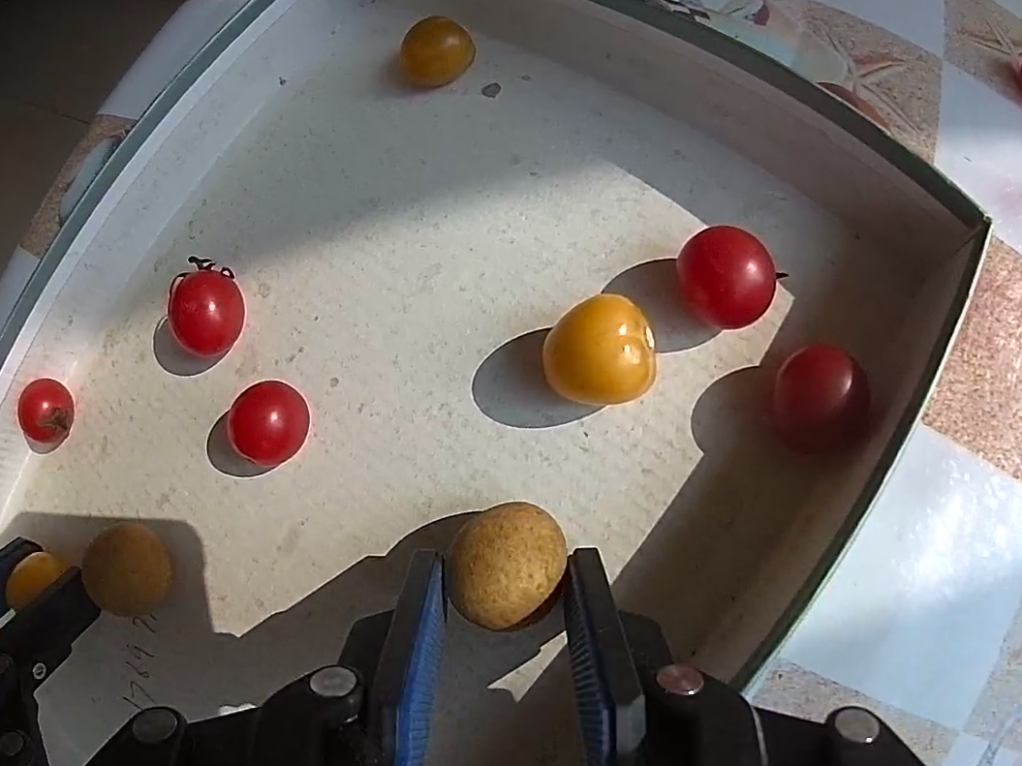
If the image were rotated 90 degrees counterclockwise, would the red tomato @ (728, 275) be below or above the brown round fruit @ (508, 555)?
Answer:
above
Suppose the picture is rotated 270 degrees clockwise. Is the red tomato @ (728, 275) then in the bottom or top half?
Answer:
top
